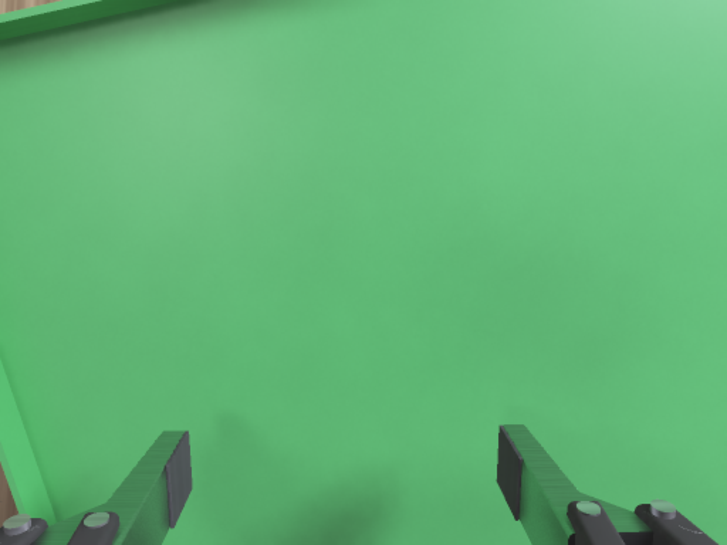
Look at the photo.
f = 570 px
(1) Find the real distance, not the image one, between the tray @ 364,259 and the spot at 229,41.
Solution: I'd say 0.076 m.
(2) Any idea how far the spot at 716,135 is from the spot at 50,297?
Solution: Roughly 0.213 m.
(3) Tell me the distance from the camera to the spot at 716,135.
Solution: Looks like 0.178 m.
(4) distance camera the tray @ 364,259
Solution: I'd estimate 0.178 m.
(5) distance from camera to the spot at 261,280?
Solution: Depth: 0.178 m.
